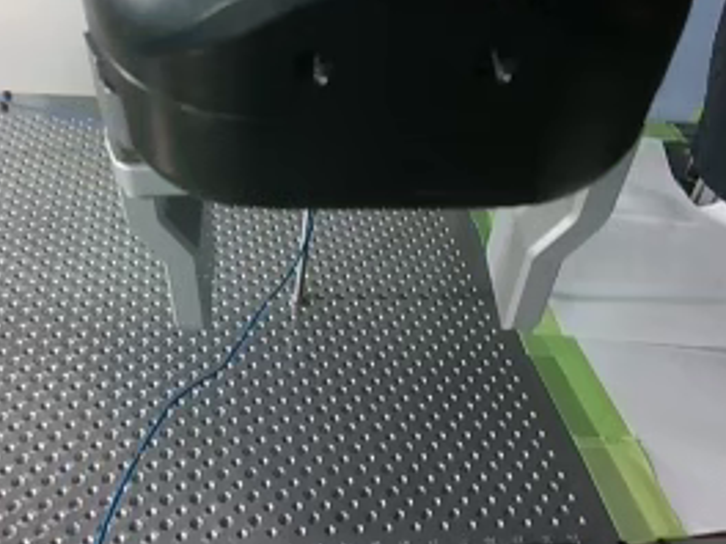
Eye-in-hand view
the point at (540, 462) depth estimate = 64.4 cm.
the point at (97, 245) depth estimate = 77.8 cm.
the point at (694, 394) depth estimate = 73.8 cm.
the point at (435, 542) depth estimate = 57.1 cm.
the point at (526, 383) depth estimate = 71.2 cm.
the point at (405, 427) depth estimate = 65.0 cm.
